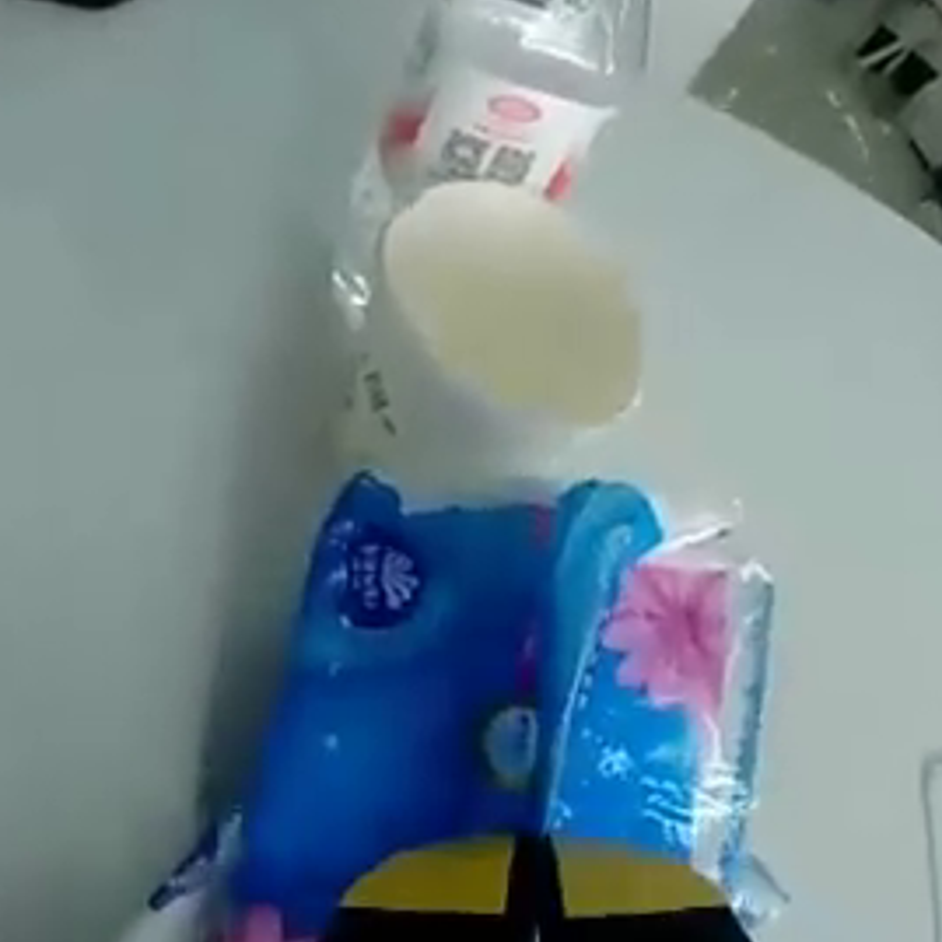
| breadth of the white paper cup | 6.5 cm. |
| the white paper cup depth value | 16.5 cm. |
